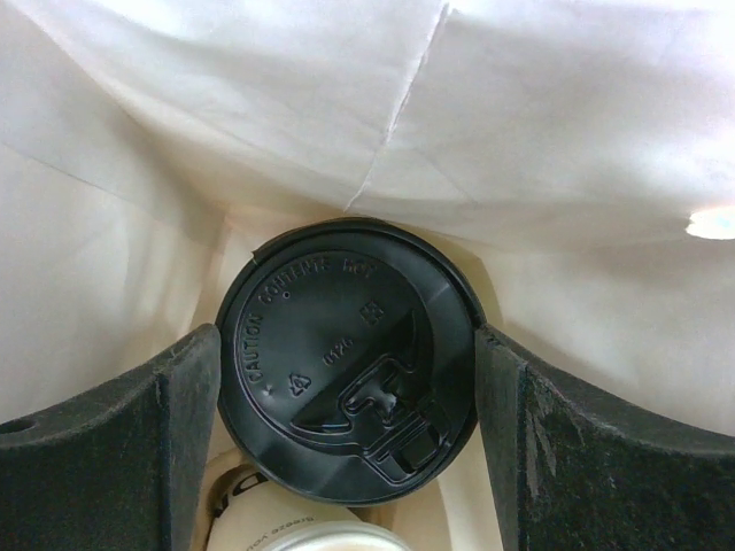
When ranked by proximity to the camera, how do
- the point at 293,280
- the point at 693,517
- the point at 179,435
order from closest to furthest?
the point at 693,517, the point at 179,435, the point at 293,280

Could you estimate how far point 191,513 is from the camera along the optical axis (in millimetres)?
115

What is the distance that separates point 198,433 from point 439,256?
3.13 inches

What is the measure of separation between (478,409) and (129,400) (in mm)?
93

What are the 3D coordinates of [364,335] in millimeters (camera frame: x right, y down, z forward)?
(-1, 18, 150)

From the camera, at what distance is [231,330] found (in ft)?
0.48

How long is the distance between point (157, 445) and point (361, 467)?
7.4 cm

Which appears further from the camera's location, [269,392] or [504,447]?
[269,392]

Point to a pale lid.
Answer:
(316, 537)

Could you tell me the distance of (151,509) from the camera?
9.1 cm

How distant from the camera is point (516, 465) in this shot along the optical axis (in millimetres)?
108

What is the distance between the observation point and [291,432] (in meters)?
0.15

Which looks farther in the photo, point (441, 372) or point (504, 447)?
point (441, 372)

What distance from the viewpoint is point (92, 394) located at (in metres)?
0.09

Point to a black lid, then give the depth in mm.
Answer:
(316, 311), 148 mm

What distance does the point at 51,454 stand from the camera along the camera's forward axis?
61 mm

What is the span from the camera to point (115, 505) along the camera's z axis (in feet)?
0.26

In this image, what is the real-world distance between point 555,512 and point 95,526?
0.247 ft

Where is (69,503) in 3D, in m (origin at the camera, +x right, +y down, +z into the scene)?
(-0.040, 0.031, 0.065)
